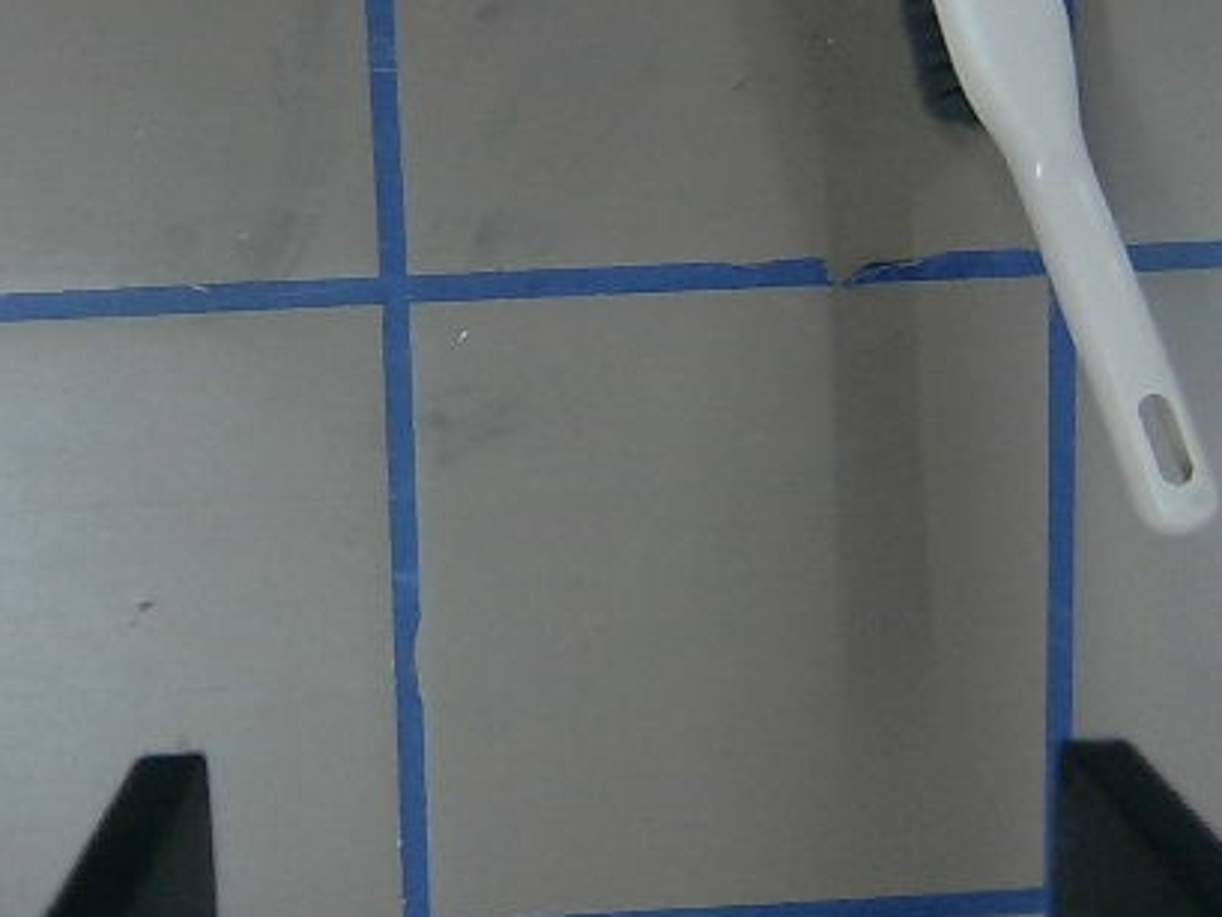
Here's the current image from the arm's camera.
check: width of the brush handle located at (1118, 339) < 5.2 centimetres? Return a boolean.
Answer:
true
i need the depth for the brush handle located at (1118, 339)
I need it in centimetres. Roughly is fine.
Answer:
Around 42 centimetres.
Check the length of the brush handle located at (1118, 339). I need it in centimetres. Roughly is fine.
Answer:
12 centimetres end to end.
